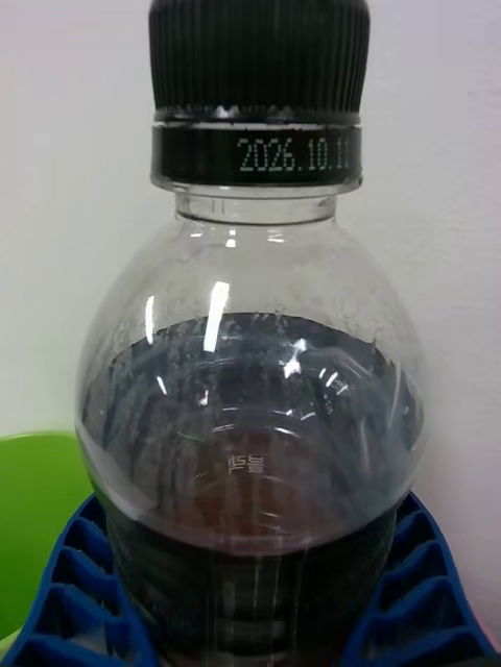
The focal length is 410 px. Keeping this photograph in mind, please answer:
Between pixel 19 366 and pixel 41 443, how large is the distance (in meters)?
0.060

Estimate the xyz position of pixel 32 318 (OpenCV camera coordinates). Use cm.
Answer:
(-14.5, -1.2, 27.7)

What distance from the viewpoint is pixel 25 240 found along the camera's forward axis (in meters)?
0.250

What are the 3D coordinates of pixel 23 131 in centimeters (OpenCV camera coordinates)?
(-12.0, -11.1, 21.9)

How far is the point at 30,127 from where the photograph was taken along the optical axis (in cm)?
21.5

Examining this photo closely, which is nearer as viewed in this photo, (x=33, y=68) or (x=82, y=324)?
(x=33, y=68)

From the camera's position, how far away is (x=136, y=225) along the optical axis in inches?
8.44

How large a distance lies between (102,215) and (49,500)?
0.226 m

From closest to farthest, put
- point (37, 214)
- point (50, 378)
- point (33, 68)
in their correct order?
point (33, 68), point (37, 214), point (50, 378)

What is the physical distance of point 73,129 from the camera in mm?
204

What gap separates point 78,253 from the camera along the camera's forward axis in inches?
9.28

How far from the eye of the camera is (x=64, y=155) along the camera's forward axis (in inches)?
8.38

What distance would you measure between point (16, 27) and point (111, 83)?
0.190 ft

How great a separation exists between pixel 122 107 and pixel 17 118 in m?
0.069

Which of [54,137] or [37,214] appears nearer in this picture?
[54,137]

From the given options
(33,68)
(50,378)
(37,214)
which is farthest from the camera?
(50,378)

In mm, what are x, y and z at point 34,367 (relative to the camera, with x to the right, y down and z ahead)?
(-154, 22, 298)

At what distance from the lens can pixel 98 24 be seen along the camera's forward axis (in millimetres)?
180

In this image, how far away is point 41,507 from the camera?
0.312m

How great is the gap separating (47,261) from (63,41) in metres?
0.116

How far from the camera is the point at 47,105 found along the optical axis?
20.5 centimetres

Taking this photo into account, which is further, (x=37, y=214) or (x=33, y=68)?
(x=37, y=214)

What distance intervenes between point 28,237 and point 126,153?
0.306 ft
